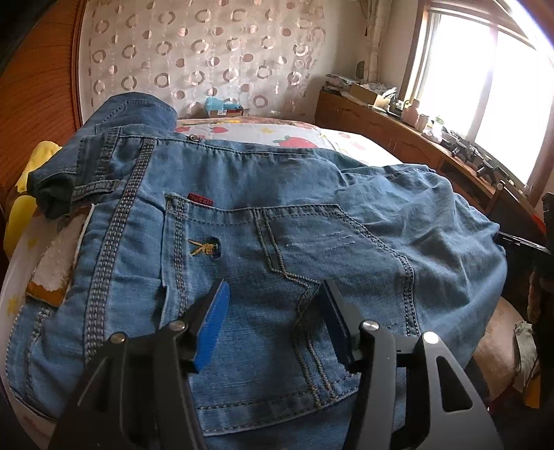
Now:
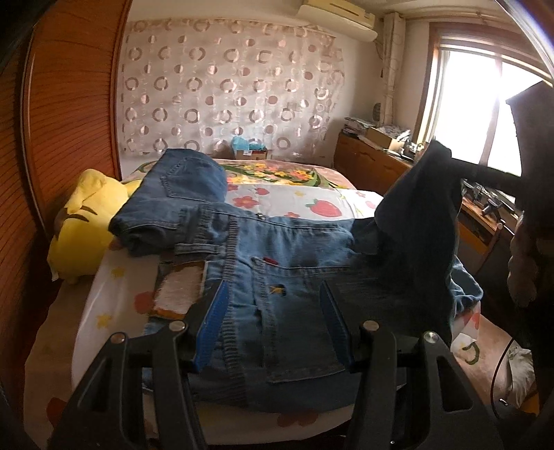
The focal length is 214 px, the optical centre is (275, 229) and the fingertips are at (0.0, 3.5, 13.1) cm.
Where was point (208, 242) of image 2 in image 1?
[106, 178]
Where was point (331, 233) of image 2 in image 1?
[304, 160]
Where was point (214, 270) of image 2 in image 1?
[101, 217]
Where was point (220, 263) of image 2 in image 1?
[111, 206]
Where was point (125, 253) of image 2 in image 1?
[42, 219]
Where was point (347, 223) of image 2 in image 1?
[328, 152]
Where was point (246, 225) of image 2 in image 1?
[166, 149]
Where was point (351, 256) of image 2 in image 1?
[337, 192]
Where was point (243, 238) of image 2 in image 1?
[159, 167]
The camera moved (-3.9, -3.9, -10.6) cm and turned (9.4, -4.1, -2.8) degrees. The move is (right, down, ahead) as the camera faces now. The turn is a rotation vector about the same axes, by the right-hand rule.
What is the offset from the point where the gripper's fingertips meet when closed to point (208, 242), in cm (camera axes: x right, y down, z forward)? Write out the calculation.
Same point in image 1: (106, 178)
Lens distortion: too large to triangulate
Depth: about 24.1 cm
Right of the camera: about -7.8 cm
Down from the camera: about 1.5 cm
Offset = (right, down, depth) - fingertips = (-7.8, 1.5, 24.1) - (0.0, 3.5, 13.1) = (-7.8, -2.0, 11.0) cm
Between the fingers? no
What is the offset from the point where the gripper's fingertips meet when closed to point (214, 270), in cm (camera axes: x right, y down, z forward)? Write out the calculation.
Same point in image 1: (101, 217)
Lens distortion: too large to triangulate
Depth: about 21.5 cm
Right of the camera: about -6.3 cm
Down from the camera: about 4.2 cm
Offset = (right, down, depth) - fingertips = (-6.3, 4.2, 21.5) - (0.0, 3.5, 13.1) = (-6.3, 0.7, 8.4) cm
Between the fingers? no
